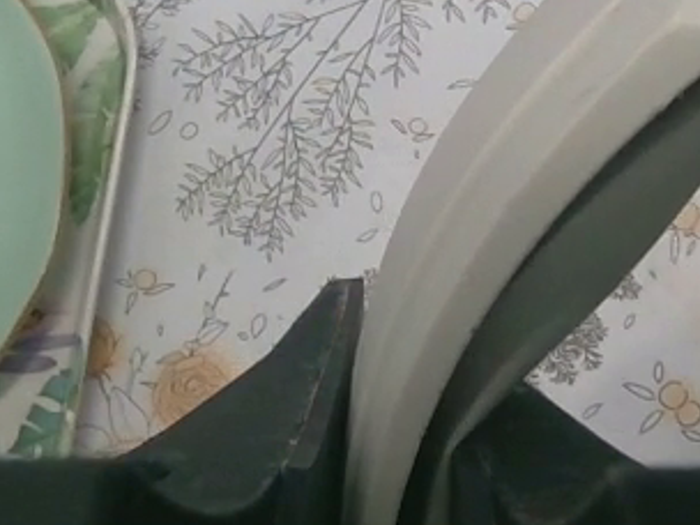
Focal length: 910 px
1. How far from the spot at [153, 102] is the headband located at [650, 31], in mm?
274 millimetres
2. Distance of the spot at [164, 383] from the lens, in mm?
324 millimetres
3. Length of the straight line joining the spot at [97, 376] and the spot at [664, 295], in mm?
199 millimetres
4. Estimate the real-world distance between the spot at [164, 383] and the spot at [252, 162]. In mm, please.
83 millimetres
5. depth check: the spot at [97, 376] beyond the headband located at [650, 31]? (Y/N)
Y
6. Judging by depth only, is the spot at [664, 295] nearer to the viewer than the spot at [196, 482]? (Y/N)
N
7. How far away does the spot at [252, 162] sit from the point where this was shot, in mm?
324 millimetres
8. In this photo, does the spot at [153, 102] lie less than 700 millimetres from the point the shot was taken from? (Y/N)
Y
